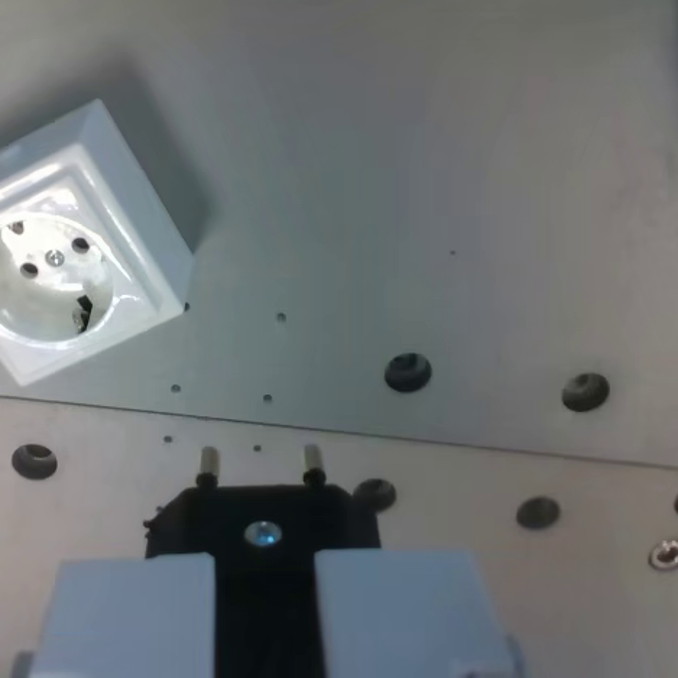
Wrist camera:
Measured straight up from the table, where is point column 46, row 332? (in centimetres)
around 4.7 centimeters
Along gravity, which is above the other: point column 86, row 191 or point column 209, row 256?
point column 86, row 191
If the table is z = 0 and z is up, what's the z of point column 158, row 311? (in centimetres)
around 5.0 centimeters
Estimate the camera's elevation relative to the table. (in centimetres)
around 28.9 centimeters
